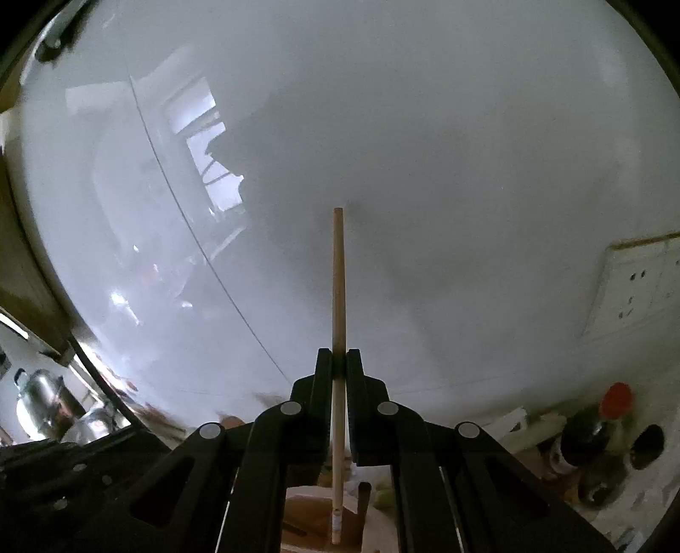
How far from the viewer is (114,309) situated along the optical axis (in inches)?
8.15

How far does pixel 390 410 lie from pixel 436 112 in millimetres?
114

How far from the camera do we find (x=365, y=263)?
131 millimetres

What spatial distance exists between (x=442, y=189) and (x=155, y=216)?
16.4 cm

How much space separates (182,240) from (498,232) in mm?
178

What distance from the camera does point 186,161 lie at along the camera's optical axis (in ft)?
0.359

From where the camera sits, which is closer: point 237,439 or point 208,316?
point 237,439

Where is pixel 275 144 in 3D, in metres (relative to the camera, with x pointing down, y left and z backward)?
(-0.064, 0.029, -0.102)

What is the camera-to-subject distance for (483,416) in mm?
203

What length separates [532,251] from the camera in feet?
0.360

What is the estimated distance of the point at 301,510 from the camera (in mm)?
160

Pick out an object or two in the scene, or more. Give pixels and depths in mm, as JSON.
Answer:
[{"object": "pale wooden chopstick", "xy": [338, 281], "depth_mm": 116}]

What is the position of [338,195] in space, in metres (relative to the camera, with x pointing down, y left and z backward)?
(-0.042, 0.001, -0.113)

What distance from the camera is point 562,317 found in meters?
0.128

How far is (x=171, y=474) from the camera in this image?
4.6cm

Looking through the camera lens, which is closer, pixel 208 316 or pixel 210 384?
pixel 208 316

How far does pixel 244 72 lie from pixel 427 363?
7.88 inches

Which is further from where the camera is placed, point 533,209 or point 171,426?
point 171,426
